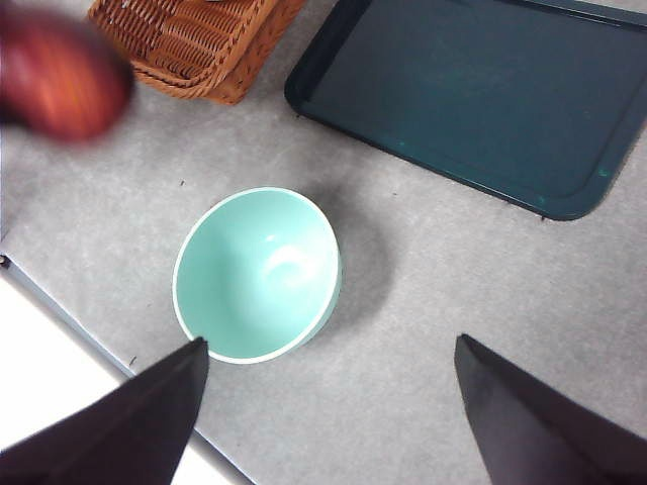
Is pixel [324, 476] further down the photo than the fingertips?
Yes.
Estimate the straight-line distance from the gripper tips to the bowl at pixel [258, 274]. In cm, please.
22.4cm.
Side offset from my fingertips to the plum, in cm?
Left 10.1cm.
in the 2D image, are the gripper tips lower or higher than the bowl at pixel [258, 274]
Lower.
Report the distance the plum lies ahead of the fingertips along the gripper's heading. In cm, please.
7.2cm.
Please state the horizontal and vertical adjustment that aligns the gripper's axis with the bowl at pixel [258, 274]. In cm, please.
Left 5.5cm, down 7.4cm.
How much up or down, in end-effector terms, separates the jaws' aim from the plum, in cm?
Up 6.8cm.
